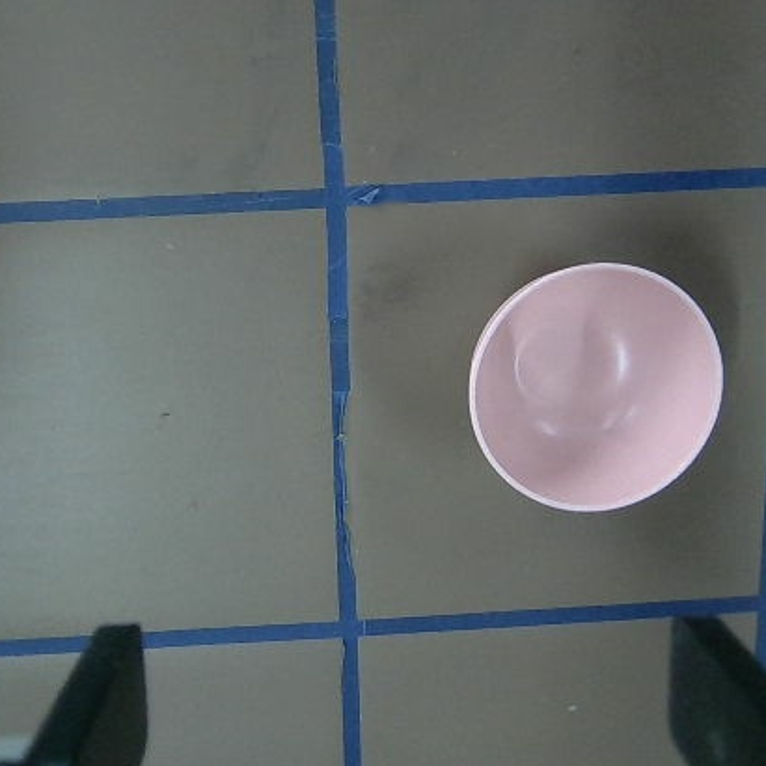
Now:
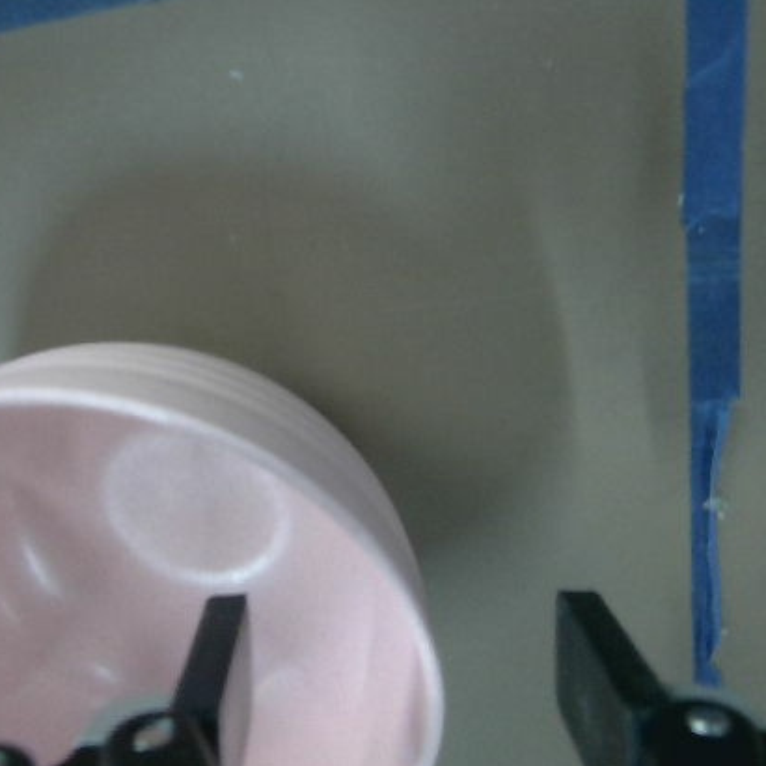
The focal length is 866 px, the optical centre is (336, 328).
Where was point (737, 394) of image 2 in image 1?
[349, 389]
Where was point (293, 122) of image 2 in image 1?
[188, 266]
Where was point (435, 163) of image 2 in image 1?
[240, 287]
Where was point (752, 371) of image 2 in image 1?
[354, 380]
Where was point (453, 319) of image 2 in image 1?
[242, 349]
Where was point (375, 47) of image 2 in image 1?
[222, 243]
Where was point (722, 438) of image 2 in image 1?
[344, 408]
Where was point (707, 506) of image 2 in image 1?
[339, 439]
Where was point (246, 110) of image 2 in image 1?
[171, 260]
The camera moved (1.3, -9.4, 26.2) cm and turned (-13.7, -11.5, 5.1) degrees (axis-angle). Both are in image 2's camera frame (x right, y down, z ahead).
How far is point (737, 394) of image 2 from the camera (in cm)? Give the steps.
Same point in image 1: (349, 389)
Lens distortion: small
Corrected for the turn = (349, 389) rotated by (13.7, 11.5, -5.1) degrees = (524, 169)
Shift in y = 169 − 394 = -225 px
Pixels from centre = 169 − 328 = -159 px
Depth = (focal length × move down − pixels from centre × move ahead) / shift = (866 × (-9.4) − (-159) × 26.2) / (-225) = (-8140.4 − (-4165.8)) / (-225) = -3974.6 / (-225) = 17.7 cm
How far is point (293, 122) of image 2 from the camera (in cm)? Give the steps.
Same point in image 1: (188, 266)
Lens distortion: small
Corrected for the turn = (188, 266) rotated by (13.7, 11.5, -5.1) degrees = (347, 58)
Shift in y = 58 − 122 = -64 px
Pixels from centre = 58 − 328 = -270 px
Depth = (focal length × move down − pixels from centre × move ahead) / shift = (866 × (-9.4) − (-270) × 26.2) / (-64) = (-8140.4 − (-7074)) / (-64) = -1066.4 / (-64) = 16.7 cm
